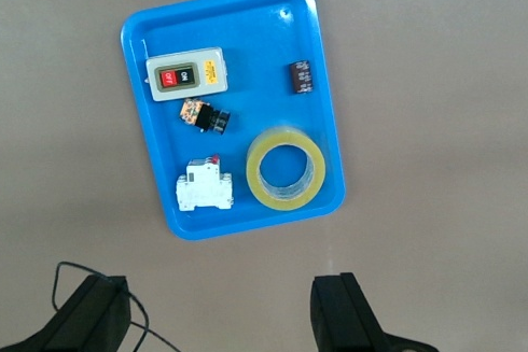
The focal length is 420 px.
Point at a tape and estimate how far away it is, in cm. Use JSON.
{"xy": [280, 198], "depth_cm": 59.2}
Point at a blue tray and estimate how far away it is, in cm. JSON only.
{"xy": [266, 27], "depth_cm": 58.0}
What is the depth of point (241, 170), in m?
0.63
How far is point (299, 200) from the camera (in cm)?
58.9
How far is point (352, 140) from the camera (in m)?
0.62
